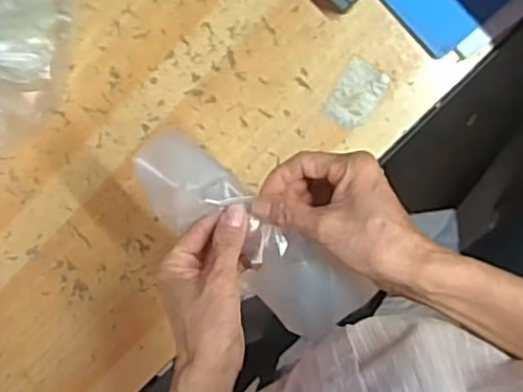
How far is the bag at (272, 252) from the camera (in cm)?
54.5
